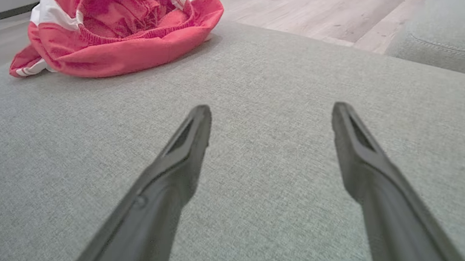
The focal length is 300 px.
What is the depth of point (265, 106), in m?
0.27
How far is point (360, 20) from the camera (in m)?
1.49
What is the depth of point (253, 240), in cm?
17.1
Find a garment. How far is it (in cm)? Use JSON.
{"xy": [118, 20], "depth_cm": 36.9}
